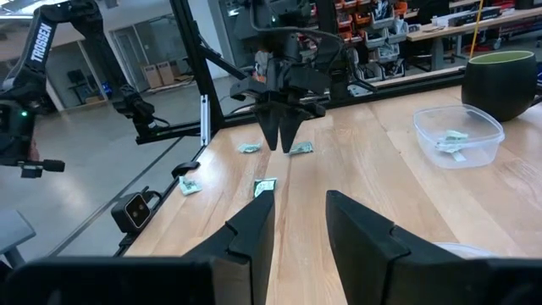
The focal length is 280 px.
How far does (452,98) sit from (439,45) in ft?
6.17

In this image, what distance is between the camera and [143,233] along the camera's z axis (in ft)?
1.38

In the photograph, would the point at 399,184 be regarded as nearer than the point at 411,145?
Yes

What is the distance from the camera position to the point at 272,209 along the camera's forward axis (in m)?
0.09

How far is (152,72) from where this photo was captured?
14.876 ft

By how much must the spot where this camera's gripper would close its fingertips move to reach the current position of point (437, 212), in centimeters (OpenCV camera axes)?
(18.5, 5.1, 21.1)

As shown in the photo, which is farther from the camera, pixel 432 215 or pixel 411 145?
pixel 411 145

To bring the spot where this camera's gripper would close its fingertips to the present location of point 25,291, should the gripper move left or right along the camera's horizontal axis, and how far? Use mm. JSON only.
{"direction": "left", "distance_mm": 43}

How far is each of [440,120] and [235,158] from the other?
1.357 ft

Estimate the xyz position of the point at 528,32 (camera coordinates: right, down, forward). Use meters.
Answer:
(2.876, -1.356, 3.047)

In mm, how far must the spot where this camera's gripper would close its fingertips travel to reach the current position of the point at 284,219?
273

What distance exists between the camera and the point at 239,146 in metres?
0.65

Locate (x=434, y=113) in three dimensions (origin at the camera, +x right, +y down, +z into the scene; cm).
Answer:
(33.0, -8.2, 55.2)

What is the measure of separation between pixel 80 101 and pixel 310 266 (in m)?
5.43

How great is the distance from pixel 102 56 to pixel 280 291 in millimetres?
726

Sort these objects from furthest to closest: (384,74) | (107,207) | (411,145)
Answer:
(107,207) > (384,74) > (411,145)

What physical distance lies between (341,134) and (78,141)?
4967mm

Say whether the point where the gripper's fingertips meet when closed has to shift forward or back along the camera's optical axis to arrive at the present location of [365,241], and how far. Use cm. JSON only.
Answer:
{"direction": "back", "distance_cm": 3.9}

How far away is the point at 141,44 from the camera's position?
14.436 ft

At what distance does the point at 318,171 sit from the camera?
0.47 m

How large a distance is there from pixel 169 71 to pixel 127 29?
0.88 meters

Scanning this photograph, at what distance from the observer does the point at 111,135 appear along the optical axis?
4263 millimetres

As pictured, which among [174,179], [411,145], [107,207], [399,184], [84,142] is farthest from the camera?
[84,142]

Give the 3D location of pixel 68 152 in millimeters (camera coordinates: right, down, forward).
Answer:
(-2992, -9, 3982)

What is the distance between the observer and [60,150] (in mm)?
4123

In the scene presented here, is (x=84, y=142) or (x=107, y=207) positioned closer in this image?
(x=107, y=207)

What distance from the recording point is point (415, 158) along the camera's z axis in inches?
16.90
